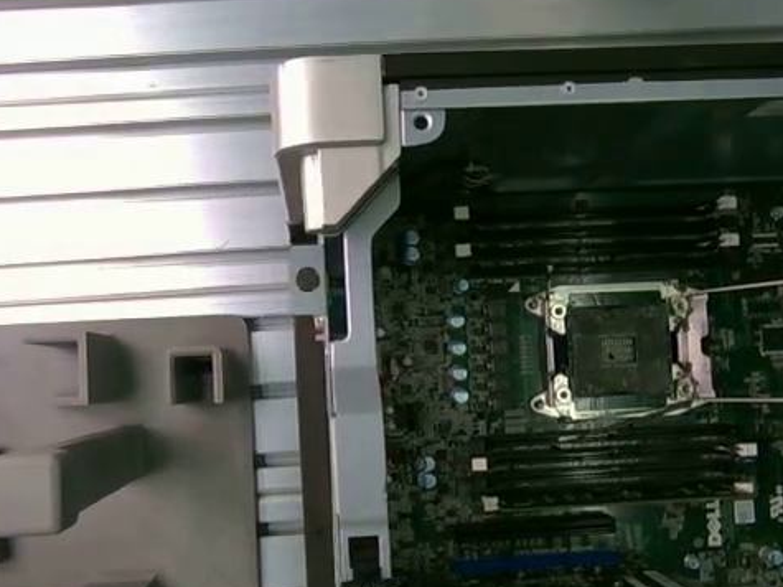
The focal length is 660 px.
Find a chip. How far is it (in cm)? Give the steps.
Location: (618, 343)
Endpoints: (567, 351), (670, 351)
Size in the image = 670 - 567 = 103 px
Physical size: about 5.8 cm
Depth = focal length * physical size / size in the image = 660 * 5.8 / 103 = 37.2 cm
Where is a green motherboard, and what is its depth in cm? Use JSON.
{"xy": [622, 385], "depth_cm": 36.4}
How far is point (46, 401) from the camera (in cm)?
37.1
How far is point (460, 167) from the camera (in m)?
0.315
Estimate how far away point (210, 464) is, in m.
0.374
